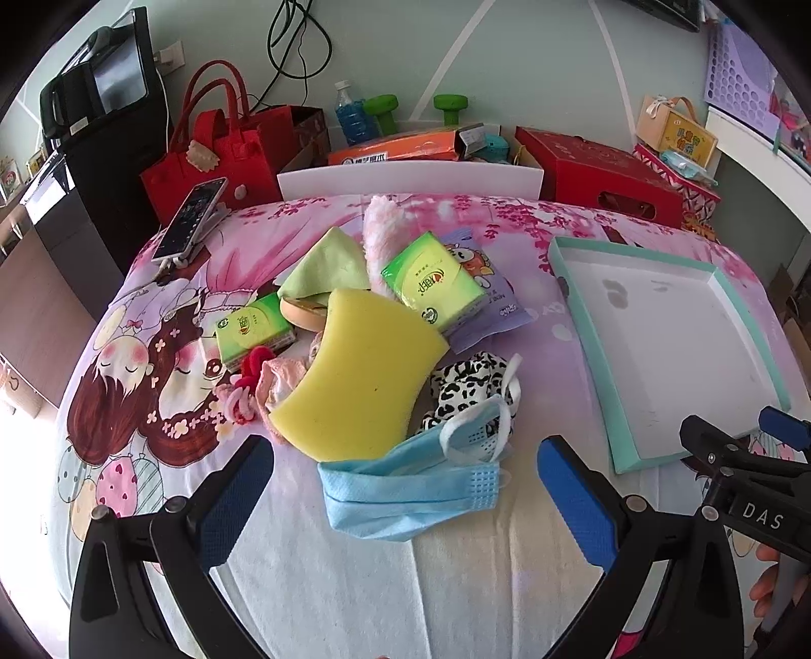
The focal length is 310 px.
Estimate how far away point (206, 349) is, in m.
0.243
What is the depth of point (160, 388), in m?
0.219
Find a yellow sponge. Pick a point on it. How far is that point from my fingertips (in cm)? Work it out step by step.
Where the fingertips would meet: pixel (403, 430), depth ≈ 13.1 cm
Yellow sponge: pixel (350, 406), depth ≈ 15.5 cm
Ahead = object depth − fingertip depth = 15.5 − 13.1 = 2.4 cm
Right of the fingertips ≈ -2.7 cm
Down from the fingertips ≈ -0.6 cm
Straight-line distance = √(ahead² + right² + down²) = √(2.4² + (-2.7)² + (-0.6)²) = 3.7 cm
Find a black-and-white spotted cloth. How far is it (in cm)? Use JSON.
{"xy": [460, 385], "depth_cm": 17.3}
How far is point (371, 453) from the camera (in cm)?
15.4
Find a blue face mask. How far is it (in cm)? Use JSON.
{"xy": [437, 477], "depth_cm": 11.4}
